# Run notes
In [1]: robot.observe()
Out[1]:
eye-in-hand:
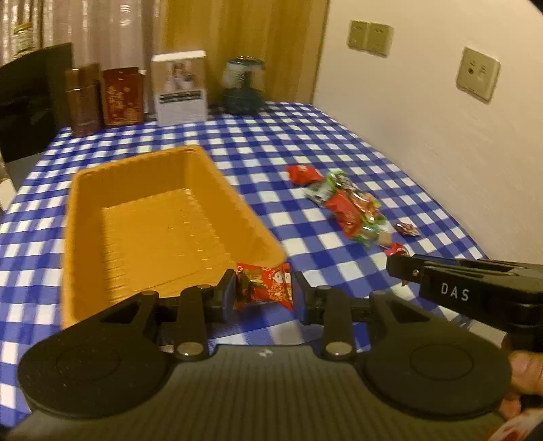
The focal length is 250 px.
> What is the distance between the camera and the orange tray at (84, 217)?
Approximately 27.4 centimetres.
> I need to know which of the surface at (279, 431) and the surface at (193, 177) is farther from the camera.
It would be the surface at (193, 177).
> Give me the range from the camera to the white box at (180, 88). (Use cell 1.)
The white box at (180, 88) sits about 55.4 centimetres away.
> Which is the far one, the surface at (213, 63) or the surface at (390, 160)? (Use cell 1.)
The surface at (213, 63) is further.
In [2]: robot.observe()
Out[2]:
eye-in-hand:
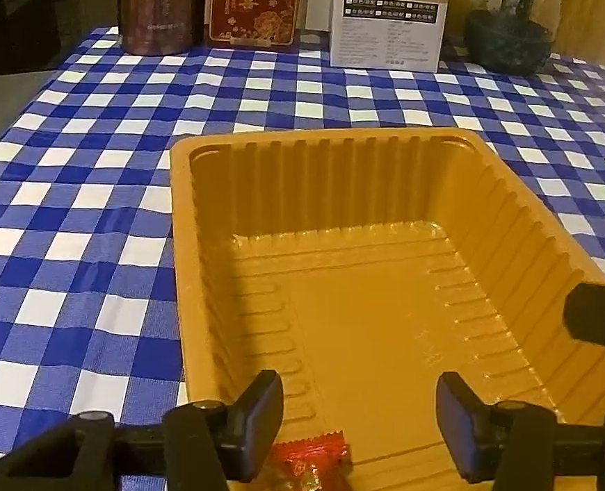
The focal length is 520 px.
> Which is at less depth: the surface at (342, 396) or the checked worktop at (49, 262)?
Pretty sure it's the surface at (342, 396).
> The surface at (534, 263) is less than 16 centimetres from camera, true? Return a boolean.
false
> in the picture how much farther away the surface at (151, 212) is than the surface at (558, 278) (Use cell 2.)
By about 9.8 centimetres.
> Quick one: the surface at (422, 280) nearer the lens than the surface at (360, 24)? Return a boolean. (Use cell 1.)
true
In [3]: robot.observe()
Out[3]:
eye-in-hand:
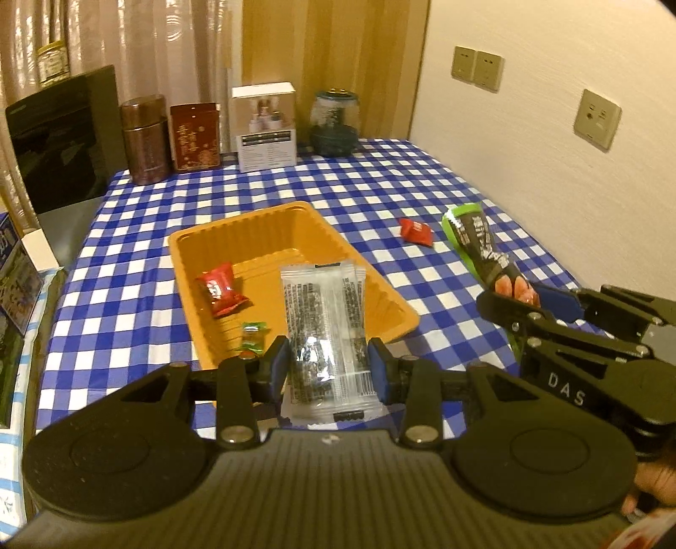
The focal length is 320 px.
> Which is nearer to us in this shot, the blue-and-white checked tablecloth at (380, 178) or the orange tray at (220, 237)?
The orange tray is nearer the lens.
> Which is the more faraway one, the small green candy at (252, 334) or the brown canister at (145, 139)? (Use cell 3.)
The brown canister is the more distant one.
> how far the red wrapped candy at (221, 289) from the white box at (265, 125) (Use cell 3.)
roughly 41.9 centimetres
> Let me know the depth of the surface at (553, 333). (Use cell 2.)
About 26.3 centimetres.
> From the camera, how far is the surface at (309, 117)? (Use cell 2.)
Its depth is about 49.5 centimetres.
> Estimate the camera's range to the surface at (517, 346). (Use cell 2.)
28.7 centimetres or so.
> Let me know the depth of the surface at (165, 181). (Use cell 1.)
About 38.7 centimetres from the camera.
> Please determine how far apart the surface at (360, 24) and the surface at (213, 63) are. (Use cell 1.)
45.1 centimetres
